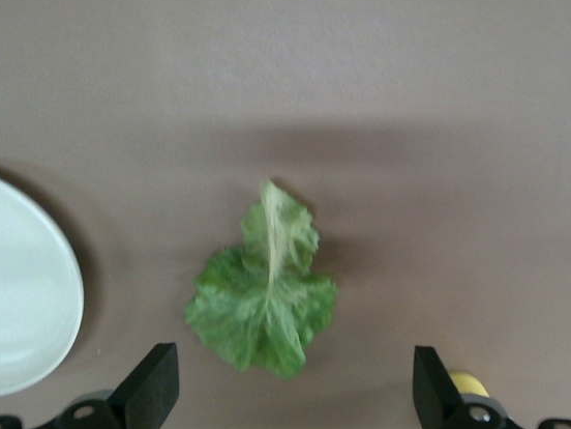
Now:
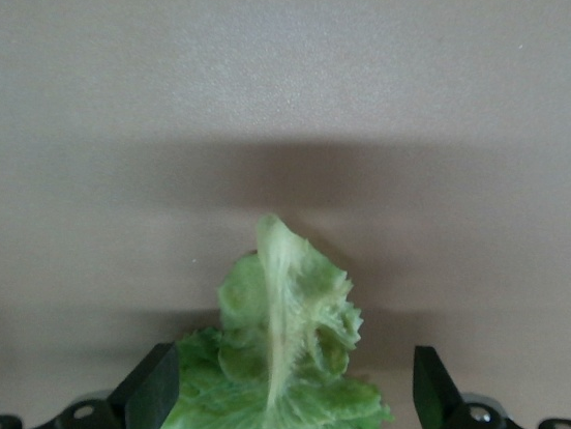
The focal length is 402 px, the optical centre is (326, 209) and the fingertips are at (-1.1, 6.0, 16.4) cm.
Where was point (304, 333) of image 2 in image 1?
[287, 244]
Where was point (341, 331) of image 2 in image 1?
[307, 243]
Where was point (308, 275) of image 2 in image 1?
[287, 210]
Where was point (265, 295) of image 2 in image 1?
[265, 223]
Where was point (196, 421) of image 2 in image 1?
[230, 294]
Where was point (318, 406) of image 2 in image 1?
[296, 283]
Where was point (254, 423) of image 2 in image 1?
[262, 293]
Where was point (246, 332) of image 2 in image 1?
[256, 244]
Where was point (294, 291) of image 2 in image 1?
[280, 220]
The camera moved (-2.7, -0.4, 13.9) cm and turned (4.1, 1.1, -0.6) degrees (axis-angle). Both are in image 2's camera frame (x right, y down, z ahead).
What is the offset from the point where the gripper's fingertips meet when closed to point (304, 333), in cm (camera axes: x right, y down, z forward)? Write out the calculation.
Same point in image 1: (287, 244)
Lens distortion: small
Without the rotation = (287, 244) rotated by (-4.1, -1.1, 0.6) degrees = (278, 273)
Parallax in y = 273 - 333 = -60 px
Pixels from centre = 273 - 209 = 64 px
Depth = (focal length * move down - pixels from centre * move ahead) / parallax = (402 * (-0.4) - 64 * 13.9) / (-60) = (-160.8 - 889.6) / (-60) = -1050.4 / (-60) = 17.5 cm
Right of the camera = (x - centre x) * depth / focal length = (304 - 326) * 17.5 / 402 = -1.0 cm
Down from the camera = (y - centre y) * depth / focal length = (333 - 209) * 17.5 / 402 = 5.4 cm
From the fingertips = (right, down, depth) - fingertips = (-1.0, 5.4, 17.5) - (-1.1, 6.0, 16.4) = (0.1, -0.6, 1.1) cm
Between the fingers? maybe
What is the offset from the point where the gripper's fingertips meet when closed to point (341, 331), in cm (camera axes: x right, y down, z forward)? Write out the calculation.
Same point in image 1: (307, 243)
Lens distortion: small
Without the rotation = (307, 243) rotated by (-4.1, -1.1, 0.6) degrees = (299, 272)
Parallax in y = 272 - 331 = -59 px
Pixels from centre = 272 - 209 = 63 px
Depth = (focal length * move down - pixels from centre * move ahead) / parallax = (402 * (-0.4) - 63 * 13.9) / (-59) = (-160.8 - 875.7) / (-59) = -1036.5 / (-59) = 17.6 cm
Right of the camera = (x - centre x) * depth / focal length = (341 - 326) * 17.6 / 402 = 0.7 cm
Down from the camera = (y - centre y) * depth / focal length = (331 - 209) * 17.6 / 402 = 5.3 cm
From the fingertips = (right, down, depth) - fingertips = (0.7, 5.3, 17.6) - (-1.1, 6.0, 16.4) = (1.8, -0.7, 1.2) cm
Between the fingers? maybe
